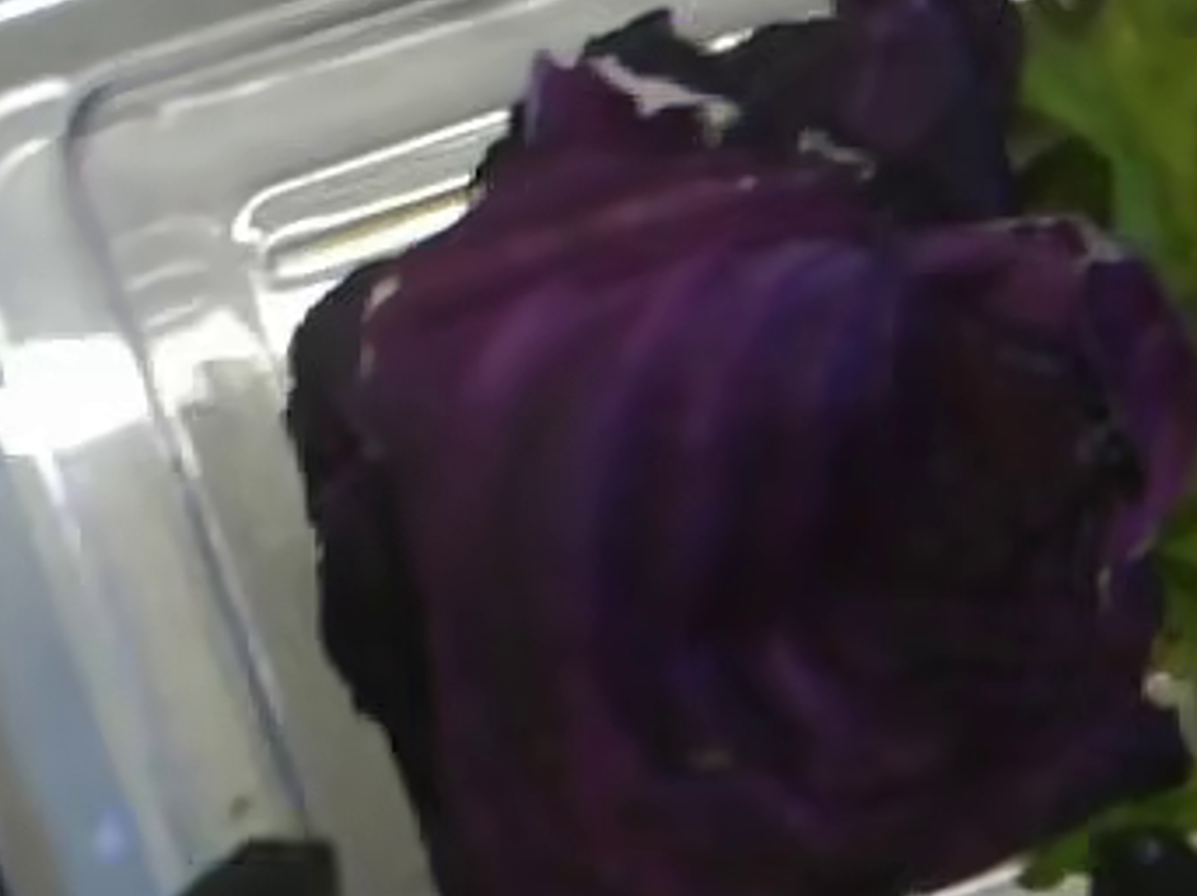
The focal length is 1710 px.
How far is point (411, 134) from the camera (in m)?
0.220
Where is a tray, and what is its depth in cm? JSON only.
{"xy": [78, 204], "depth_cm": 21.8}
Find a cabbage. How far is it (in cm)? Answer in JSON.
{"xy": [747, 467], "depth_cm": 18.3}
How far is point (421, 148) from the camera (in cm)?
22.0
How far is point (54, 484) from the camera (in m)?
0.221
